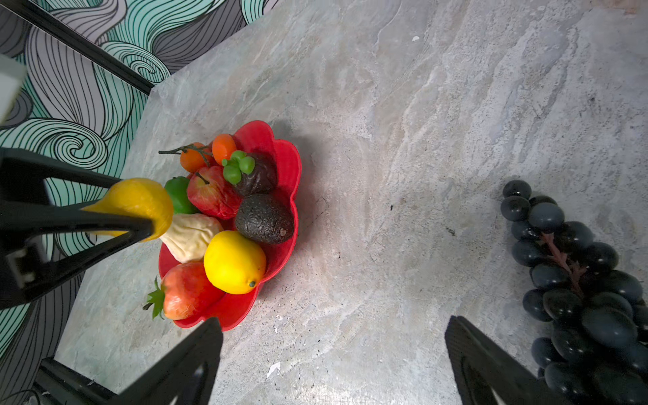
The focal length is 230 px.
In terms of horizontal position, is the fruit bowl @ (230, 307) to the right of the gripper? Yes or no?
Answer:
no
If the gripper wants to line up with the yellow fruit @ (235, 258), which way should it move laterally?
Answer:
left
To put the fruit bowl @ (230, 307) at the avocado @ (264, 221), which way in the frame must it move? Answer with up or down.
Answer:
up
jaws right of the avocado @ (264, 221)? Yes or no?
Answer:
yes
